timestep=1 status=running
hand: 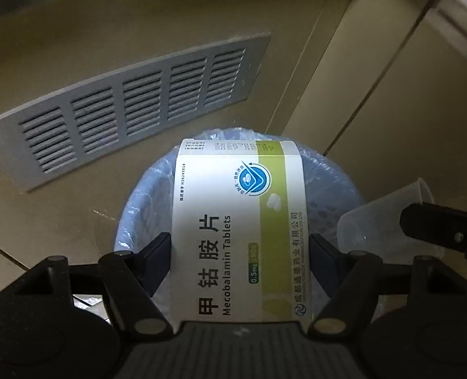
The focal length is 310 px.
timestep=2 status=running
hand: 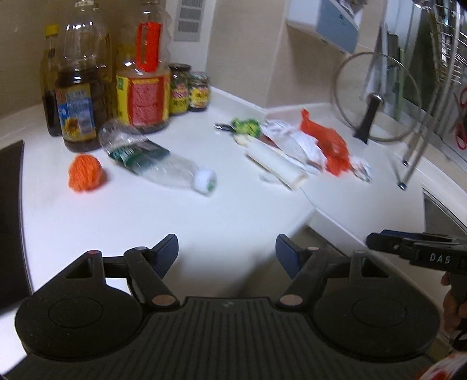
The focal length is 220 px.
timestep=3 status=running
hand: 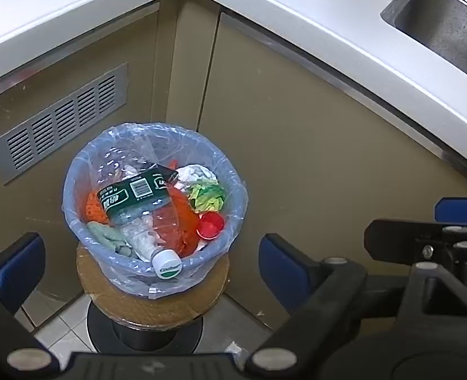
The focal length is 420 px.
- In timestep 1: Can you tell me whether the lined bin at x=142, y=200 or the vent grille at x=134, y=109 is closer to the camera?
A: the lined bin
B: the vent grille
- B
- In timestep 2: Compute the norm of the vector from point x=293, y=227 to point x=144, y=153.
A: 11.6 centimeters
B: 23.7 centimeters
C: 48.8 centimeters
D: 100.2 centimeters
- B
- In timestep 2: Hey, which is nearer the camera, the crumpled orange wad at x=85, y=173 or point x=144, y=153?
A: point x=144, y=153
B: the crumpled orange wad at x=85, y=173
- B
